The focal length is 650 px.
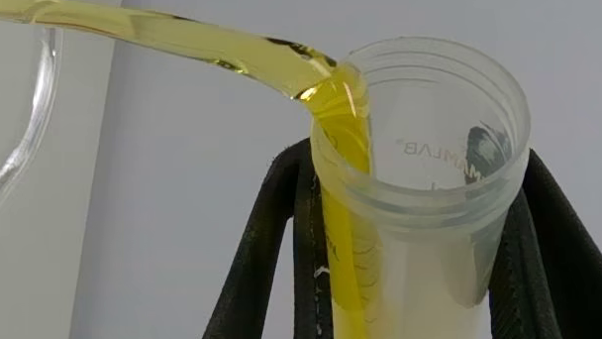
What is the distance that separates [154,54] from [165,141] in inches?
2.22

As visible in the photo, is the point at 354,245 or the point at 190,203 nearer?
the point at 354,245

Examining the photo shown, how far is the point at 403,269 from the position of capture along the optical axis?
3.49 inches

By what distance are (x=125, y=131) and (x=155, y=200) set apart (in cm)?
4.7

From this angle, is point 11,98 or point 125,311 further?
point 125,311

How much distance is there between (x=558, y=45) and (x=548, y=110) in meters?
0.04

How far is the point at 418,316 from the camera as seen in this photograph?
0.313ft

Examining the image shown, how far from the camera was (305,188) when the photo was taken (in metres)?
0.10

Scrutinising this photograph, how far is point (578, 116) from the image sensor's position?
34.9 cm

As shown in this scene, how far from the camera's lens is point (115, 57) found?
0.40 metres

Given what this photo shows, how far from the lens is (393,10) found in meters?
0.38

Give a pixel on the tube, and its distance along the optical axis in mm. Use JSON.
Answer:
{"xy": [420, 214], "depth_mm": 82}

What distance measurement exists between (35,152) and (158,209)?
0.08 m

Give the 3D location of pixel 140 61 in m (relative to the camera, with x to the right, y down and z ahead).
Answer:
(-0.095, -0.064, 0.396)

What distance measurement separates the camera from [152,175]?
37.4 cm

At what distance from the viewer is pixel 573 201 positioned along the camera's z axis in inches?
13.23

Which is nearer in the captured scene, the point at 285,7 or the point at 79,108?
the point at 79,108

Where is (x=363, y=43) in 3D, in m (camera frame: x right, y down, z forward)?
(0.038, -0.074, 0.380)
